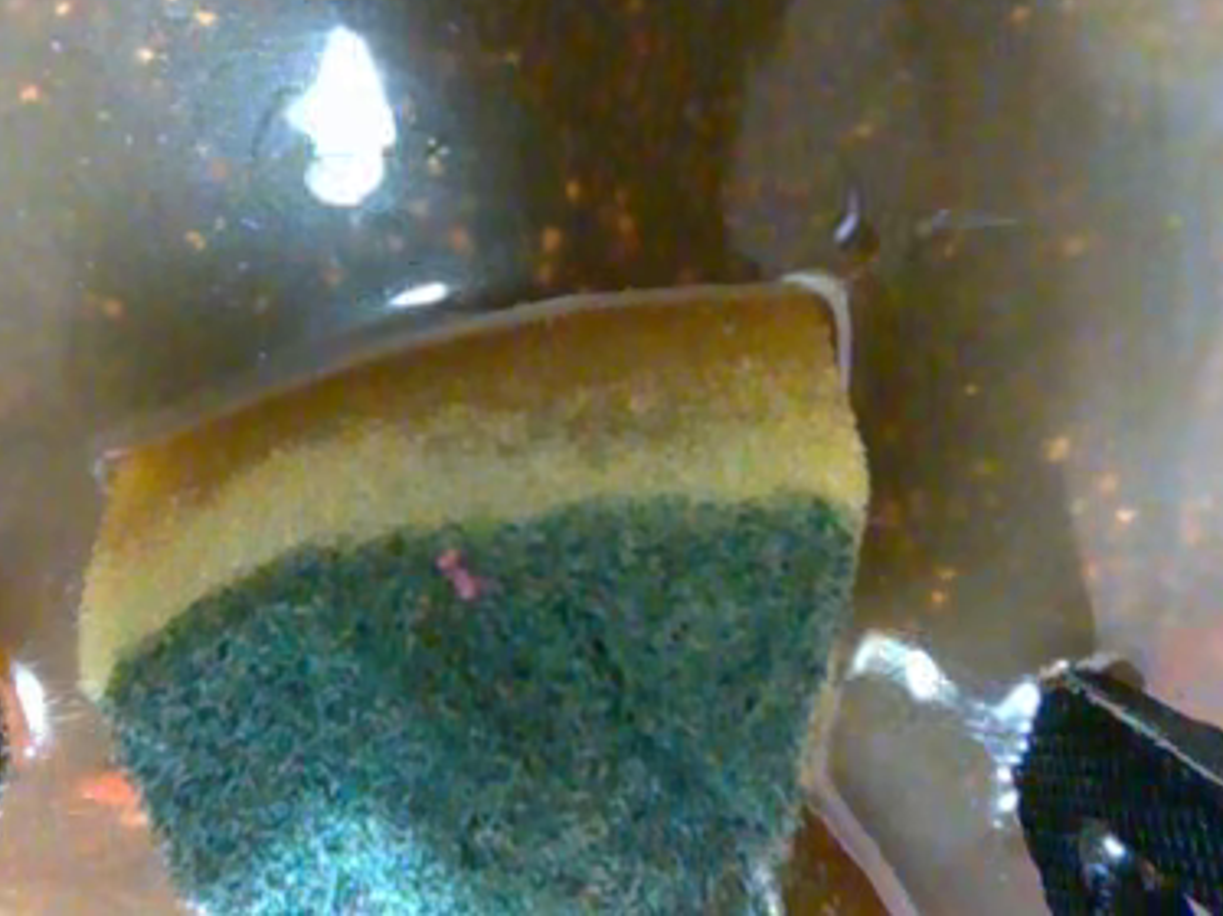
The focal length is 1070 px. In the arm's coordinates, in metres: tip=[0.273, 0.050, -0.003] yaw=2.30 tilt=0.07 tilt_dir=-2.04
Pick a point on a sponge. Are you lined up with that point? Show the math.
Sponge: pixel (485, 593)
Going straight down, the gripper lands at: (501, 712)
Offset right in the image ≈ -0.001 m
Offset up in the image ≈ 0.024 m
Image right, in the arm's axes = (cos(yaw), sin(yaw)) = (cos(2.30), sin(2.30)) = (-0.666, 0.746)
Image up, in the arm's axes = (-sin(yaw), cos(yaw)) = (-0.746, -0.666)
Move = offset right * image right + offset up * image up = -0.001 * (-0.666, 0.746) + 0.024 * (-0.746, -0.666) = (-0.017, -0.017) m
New position = tip + move = (0.273, 0.050) + (-0.017, -0.017) = (0.256, 0.033) m
Length of the move = sqrt((-0.017)^2 + (-0.017)^2) = 0.024 m
Lined up (within 0.02 m)? 0.024 >= 0.02, so no
